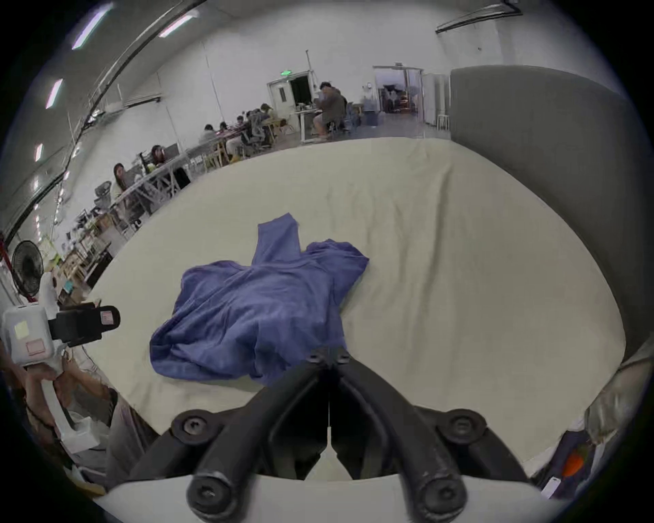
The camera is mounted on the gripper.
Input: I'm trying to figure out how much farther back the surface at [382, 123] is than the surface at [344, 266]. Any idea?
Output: Around 466.9 cm, I think.
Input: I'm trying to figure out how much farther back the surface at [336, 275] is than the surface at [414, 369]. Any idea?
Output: Around 10.1 cm, I think.
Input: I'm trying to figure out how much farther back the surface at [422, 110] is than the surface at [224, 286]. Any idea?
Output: Around 454.6 cm, I think.
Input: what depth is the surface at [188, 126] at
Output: Somewhere near 509.5 cm.
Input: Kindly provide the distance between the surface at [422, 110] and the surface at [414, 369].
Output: Approximately 780.7 cm.
